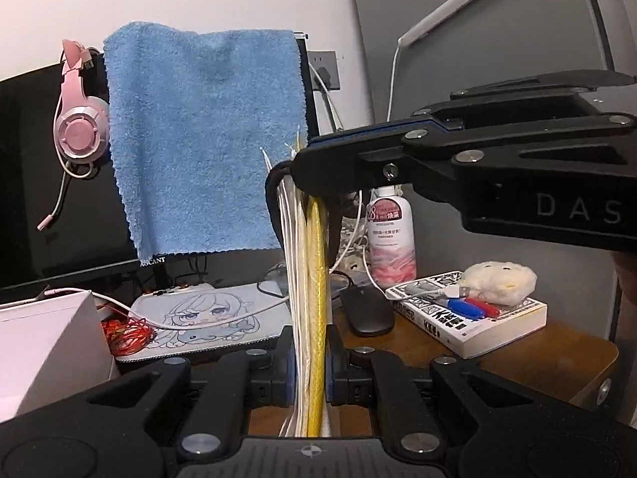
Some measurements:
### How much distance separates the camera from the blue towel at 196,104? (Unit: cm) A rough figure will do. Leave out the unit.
52

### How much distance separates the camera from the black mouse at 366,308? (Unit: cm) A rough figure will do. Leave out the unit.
45

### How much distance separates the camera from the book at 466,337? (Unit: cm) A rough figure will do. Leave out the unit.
34

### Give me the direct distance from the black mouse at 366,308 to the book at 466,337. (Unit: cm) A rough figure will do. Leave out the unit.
14

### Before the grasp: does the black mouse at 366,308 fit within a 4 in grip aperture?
yes

